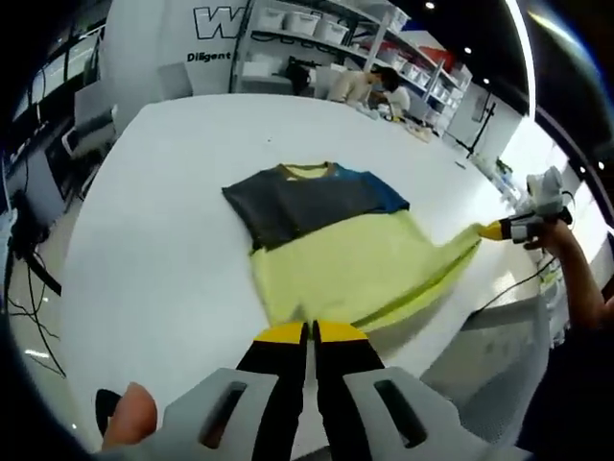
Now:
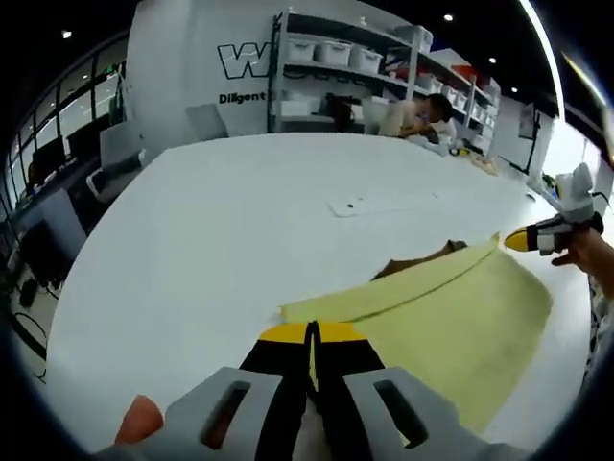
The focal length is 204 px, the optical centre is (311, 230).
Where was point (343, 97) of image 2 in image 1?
[304, 61]
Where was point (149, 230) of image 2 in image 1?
[152, 153]
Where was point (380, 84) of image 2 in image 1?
[342, 54]
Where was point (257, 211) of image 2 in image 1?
[216, 142]
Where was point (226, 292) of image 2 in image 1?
[200, 172]
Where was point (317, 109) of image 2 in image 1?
[276, 71]
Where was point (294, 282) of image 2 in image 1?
[231, 168]
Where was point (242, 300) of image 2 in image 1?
[207, 174]
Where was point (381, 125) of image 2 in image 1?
[330, 89]
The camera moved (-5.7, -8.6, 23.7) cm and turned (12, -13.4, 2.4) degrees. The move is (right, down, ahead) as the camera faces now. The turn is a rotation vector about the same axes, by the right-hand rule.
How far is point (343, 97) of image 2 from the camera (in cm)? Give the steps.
Same point in image 1: (304, 61)
Lens distortion: too large to triangulate
Depth by eye ≈ 221.2 cm
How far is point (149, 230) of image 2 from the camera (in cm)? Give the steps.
Same point in image 1: (152, 153)
Lens distortion: too large to triangulate
Depth by eye ≈ 23.6 cm
